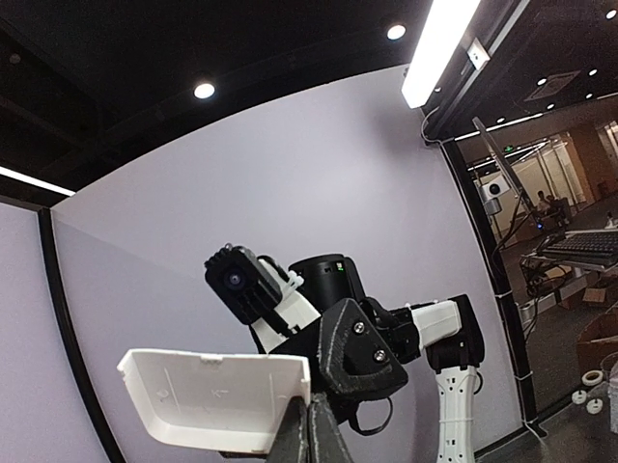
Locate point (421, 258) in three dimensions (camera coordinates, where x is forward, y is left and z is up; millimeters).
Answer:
(643, -245, -54)

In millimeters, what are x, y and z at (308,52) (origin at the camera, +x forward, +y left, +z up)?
(2415, -62, 1457)

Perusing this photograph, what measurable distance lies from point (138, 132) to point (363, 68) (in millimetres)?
2039

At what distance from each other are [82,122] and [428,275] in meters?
2.945

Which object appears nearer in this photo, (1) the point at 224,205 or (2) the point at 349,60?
(1) the point at 224,205

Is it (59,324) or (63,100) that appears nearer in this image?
(59,324)

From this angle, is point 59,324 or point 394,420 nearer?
point 394,420

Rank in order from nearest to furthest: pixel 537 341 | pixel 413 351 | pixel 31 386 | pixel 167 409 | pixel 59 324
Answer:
pixel 167 409
pixel 413 351
pixel 31 386
pixel 59 324
pixel 537 341

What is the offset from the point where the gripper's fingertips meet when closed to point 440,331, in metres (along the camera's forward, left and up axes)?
(0.325, -0.191, -0.083)

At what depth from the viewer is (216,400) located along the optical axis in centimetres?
9.2

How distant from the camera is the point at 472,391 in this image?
44.2cm

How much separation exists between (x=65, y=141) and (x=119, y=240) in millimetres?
2451

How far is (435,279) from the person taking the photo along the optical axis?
63.5cm

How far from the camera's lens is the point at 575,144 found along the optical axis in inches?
119.66

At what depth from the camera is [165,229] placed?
70.9 centimetres

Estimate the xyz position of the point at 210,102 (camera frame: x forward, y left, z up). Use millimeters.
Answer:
(2690, 798, 1142)

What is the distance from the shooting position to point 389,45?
7.982 feet

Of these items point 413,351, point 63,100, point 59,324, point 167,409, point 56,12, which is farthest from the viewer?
point 63,100

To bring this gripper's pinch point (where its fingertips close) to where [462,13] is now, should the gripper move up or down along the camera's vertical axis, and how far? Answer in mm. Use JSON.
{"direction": "up", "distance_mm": 320}

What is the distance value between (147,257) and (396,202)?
1.857ft

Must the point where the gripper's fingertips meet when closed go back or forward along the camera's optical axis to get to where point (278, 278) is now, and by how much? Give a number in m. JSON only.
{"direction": "forward", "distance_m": 0.144}

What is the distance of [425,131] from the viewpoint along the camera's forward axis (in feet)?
2.112

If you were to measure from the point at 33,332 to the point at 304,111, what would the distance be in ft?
2.742

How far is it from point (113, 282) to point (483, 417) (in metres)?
0.923

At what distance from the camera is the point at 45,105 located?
2.014 meters

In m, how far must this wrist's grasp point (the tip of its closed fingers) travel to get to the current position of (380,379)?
0.090

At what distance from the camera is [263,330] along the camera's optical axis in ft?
0.763
